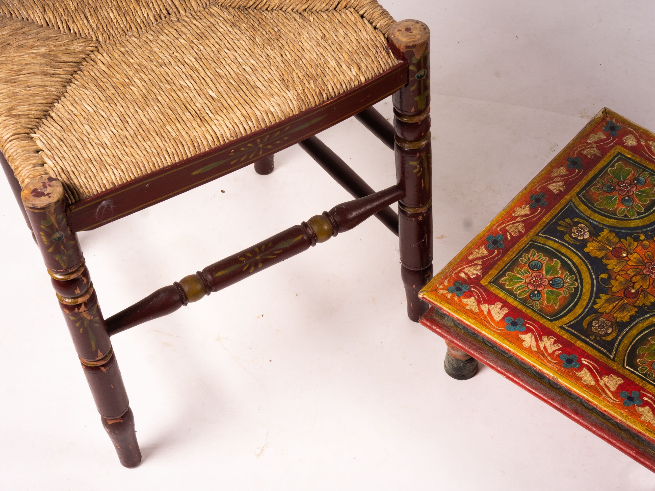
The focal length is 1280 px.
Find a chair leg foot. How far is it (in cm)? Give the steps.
Position in the image: (124, 438)
Endpoints: (117, 417), (133, 466)
Size in the image = √((133 − 117)² + (466 − 417)²) = 52 px
Actual size ≈ 6.0 cm
Depth = focal length × actual size / size in the image = 1280 × 6.0 / 52 = 147.7 cm
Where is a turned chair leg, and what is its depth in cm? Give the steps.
Position in the image: (413, 160)
Endpoints: (410, 19), (415, 320)
Size in the image = √((415 − 410)² + (320 − 19)²) = 301 px
Actual size ≈ 33.9 cm
Depth = focal length × actual size / size in the image = 1280 × 33.9 / 301 = 144.2 cm
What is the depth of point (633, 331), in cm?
138.4
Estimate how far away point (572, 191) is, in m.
1.499
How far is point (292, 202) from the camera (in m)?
1.789
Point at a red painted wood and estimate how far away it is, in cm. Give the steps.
Position in the image: (231, 155)
Endpoints: (70, 226), (406, 77)
Size in the image = √((406 − 70)² + (226 − 77)²) = 368 px
Actual size ≈ 38.3 cm
Depth = focal length × actual size / size in the image = 1280 × 38.3 / 368 = 133.2 cm
